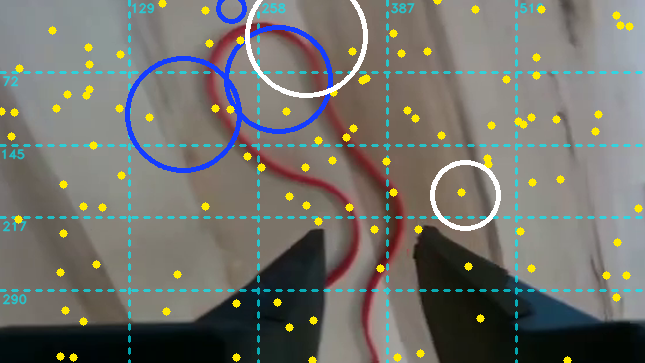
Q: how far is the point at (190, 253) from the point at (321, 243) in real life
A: roughly 0.059 meters
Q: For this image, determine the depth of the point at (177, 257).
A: roughly 0.128 meters
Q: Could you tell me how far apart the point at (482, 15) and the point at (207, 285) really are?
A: roughly 0.125 meters
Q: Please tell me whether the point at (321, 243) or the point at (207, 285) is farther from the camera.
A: the point at (207, 285)
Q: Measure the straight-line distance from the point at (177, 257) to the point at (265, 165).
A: roughly 0.044 meters
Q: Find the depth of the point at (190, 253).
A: roughly 0.128 meters
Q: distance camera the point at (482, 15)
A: roughly 0.113 meters
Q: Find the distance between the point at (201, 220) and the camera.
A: roughly 0.125 meters
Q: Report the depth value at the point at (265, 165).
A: roughly 0.122 meters
